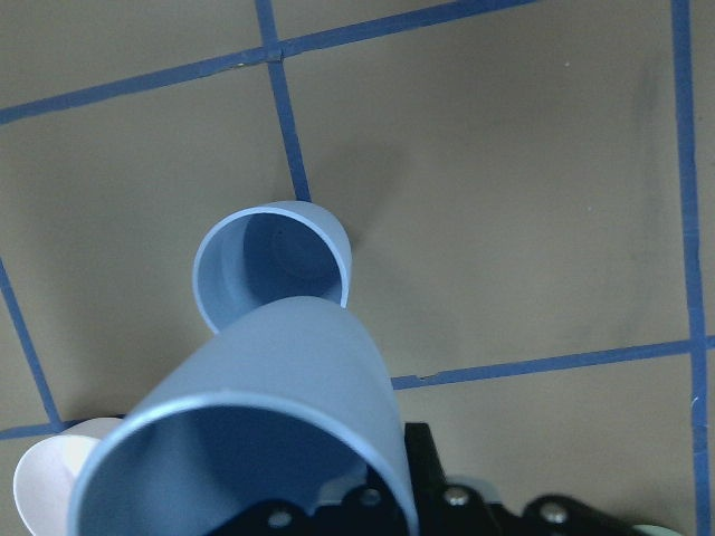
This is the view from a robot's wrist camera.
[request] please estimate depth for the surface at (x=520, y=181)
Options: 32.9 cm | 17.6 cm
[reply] 32.9 cm
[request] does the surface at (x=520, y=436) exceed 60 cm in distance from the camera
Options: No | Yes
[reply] No
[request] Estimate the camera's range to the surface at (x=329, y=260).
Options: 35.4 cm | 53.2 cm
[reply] 35.4 cm
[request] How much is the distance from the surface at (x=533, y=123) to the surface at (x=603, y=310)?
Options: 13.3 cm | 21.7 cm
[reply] 13.3 cm
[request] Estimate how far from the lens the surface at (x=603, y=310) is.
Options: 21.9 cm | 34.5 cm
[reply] 34.5 cm
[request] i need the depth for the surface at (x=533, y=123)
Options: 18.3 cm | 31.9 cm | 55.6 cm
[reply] 31.9 cm
